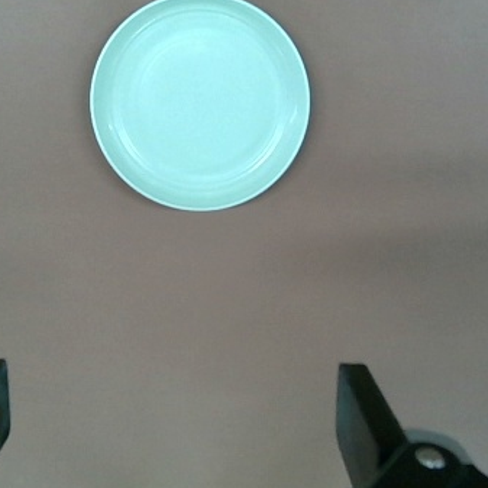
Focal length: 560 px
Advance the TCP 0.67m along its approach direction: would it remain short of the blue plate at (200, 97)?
no
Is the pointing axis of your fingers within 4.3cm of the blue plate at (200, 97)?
no
